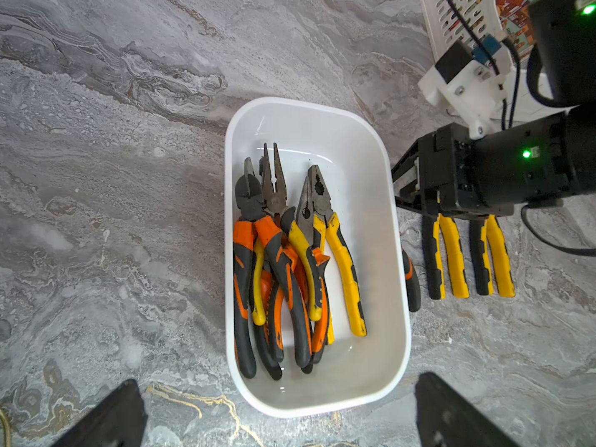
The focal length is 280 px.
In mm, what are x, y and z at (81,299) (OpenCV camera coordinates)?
(-178, 58, 217)

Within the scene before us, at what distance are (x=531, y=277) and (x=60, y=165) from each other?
1.926ft

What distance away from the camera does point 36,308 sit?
8.06 inches

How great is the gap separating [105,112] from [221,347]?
233 millimetres

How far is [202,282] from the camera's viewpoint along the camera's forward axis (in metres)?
0.26

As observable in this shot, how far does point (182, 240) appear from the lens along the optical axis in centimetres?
25.6

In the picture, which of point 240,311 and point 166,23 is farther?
point 166,23

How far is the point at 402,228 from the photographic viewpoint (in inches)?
14.07

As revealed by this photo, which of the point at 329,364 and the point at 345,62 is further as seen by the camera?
the point at 345,62

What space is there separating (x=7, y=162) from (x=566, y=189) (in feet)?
1.35

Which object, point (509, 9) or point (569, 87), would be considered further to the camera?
point (509, 9)

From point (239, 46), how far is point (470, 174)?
10.73 inches

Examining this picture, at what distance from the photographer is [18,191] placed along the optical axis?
21.6 cm

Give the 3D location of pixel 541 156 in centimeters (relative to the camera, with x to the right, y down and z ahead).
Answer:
(15.6, -4.0, 19.3)

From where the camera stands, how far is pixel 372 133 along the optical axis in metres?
0.28

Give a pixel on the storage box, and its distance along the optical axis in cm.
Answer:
(320,405), 20.9 cm

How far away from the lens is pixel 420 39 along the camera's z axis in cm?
44.8

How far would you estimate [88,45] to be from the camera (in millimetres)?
261
